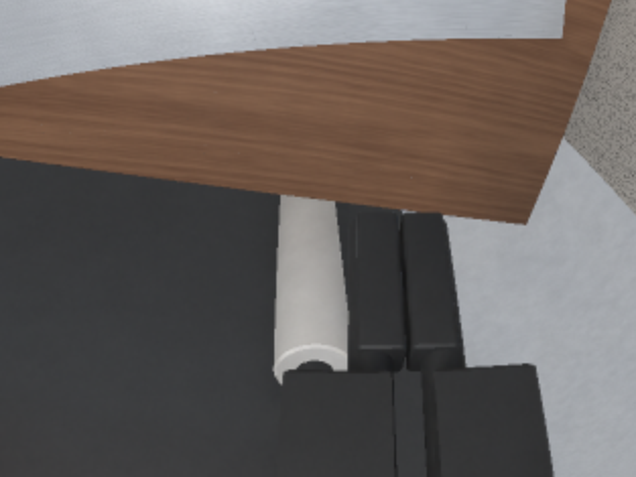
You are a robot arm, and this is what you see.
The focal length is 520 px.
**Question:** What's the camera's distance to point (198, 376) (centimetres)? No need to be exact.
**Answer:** 59cm

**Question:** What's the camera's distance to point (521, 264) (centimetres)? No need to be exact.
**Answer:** 171cm

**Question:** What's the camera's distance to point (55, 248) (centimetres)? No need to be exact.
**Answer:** 71cm

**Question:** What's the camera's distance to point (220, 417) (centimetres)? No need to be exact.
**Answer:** 55cm

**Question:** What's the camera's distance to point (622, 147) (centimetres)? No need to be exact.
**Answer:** 61cm

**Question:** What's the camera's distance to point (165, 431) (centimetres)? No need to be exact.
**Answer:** 52cm

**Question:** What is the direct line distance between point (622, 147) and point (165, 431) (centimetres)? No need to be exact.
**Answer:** 67cm

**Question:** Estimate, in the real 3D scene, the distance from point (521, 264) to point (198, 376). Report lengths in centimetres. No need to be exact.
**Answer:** 141cm

